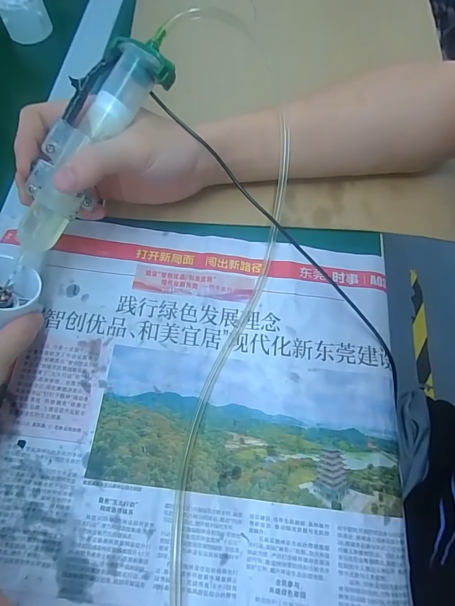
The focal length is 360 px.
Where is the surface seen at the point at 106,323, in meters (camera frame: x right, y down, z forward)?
(-0.095, 0.016, 0.281)

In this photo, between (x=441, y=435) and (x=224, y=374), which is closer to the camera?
(x=224, y=374)

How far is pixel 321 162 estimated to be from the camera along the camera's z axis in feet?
1.087

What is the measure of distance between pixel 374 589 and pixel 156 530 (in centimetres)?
13.8

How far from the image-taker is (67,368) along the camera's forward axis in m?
0.264

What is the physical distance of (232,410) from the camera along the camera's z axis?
0.261 m

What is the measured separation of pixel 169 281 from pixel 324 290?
128 millimetres

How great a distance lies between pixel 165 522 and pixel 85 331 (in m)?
0.146

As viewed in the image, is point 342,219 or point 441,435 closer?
point 342,219

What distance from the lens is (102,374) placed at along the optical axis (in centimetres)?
26.4

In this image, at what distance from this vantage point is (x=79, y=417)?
0.251 metres

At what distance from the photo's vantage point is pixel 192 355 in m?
0.276

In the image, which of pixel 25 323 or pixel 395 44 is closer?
pixel 25 323

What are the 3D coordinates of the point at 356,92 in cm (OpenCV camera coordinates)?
(10.6, -17.5, 31.2)

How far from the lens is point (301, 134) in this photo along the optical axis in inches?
12.30

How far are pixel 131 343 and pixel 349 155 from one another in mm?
247

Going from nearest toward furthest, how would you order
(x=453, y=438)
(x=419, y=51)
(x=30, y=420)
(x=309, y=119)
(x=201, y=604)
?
(x=201, y=604), (x=30, y=420), (x=309, y=119), (x=453, y=438), (x=419, y=51)

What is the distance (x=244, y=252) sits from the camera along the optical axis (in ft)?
1.036

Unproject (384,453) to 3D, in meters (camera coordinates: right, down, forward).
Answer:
(0.108, 0.104, 0.256)

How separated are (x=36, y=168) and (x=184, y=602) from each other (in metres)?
0.290

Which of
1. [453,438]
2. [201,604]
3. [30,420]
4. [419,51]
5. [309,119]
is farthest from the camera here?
[419,51]

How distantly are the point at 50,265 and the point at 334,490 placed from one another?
27.4 cm

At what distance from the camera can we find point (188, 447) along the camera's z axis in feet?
0.819
